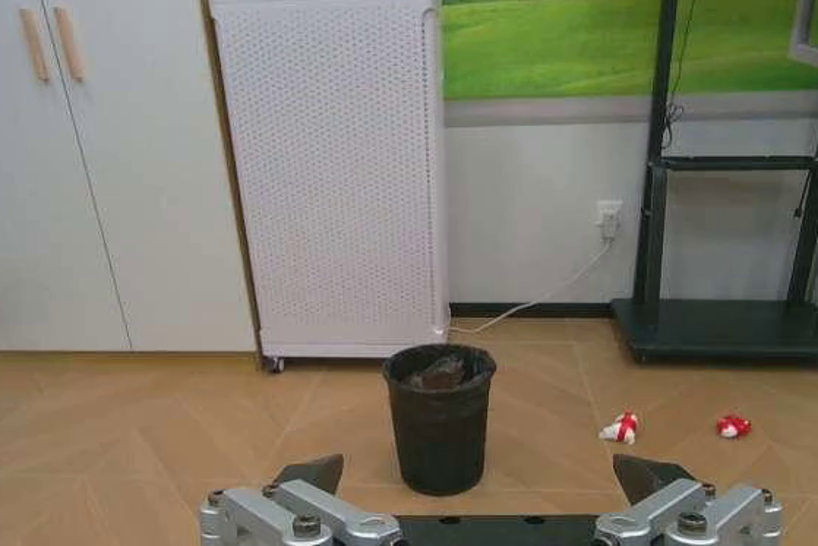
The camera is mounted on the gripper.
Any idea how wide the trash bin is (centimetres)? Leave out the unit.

19.2

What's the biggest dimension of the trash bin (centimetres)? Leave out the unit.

32.6

